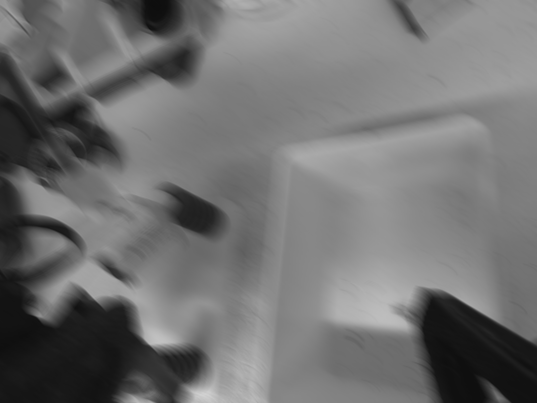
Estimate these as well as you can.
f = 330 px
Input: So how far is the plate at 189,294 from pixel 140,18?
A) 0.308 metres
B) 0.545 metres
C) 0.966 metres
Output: A)
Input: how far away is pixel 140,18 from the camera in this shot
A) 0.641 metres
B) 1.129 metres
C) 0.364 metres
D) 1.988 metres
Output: C)
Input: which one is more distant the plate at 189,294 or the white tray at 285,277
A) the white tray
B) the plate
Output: B)
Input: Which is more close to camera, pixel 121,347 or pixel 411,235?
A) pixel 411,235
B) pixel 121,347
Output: B)
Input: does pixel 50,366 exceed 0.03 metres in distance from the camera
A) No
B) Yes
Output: B)
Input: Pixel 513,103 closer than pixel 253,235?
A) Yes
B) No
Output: A)
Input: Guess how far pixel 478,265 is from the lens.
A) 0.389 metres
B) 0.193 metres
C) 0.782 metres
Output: B)
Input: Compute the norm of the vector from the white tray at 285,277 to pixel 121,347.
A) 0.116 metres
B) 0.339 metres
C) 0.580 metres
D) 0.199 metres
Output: A)
